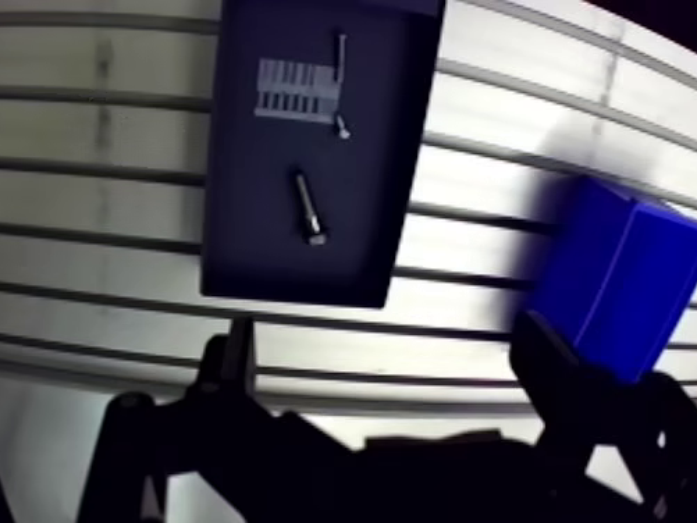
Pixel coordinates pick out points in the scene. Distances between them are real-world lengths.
### How much is the distance from pixel 376,303 to pixel 143,226?
~6.6 in

### I want the depth gap: how far behind pixel 376,303 is pixel 387,434?
~3.3 in

### Report the point-to-point distance between pixel 505,253 and pixel 86,221.
~12.0 in

### what is distance between pixel 387,434 and pixel 88,369
~10.2 in

### Depth to pixel 88,369, please.
~15.3 in

### By what amount is pixel 505,253 deeper than pixel 143,226?
~2.2 in

### From the camera, how far is pixel 86,221?
~13.1 in

### Work out how far pixel 600,132 is from the camera's viewpoint.
~14.3 in

